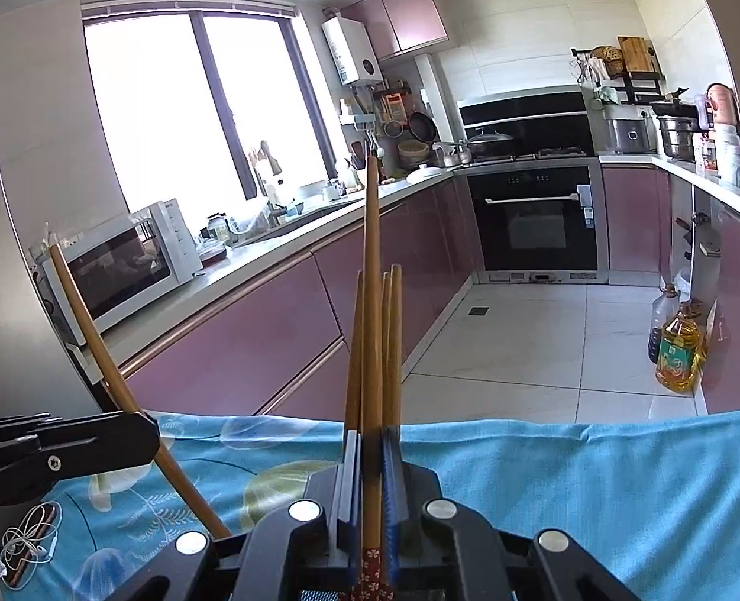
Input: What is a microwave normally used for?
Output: It is normally used for heating or cooking food.
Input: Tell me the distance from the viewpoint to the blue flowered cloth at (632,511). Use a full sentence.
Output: From where the picture was taken, the blue flowered cloth at (632,511) is about 16.8 centimetres away.
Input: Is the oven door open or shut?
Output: The oven door is shut.
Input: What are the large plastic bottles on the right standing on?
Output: They are standing on the tiled floor.
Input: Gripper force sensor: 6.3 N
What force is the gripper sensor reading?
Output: The gripper force sensor reads 6.3 N.
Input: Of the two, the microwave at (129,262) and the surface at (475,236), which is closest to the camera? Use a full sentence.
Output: Checking the microwave at (129,262) against the surface at (475,236), the one with less depth is the microwave at (129,262).
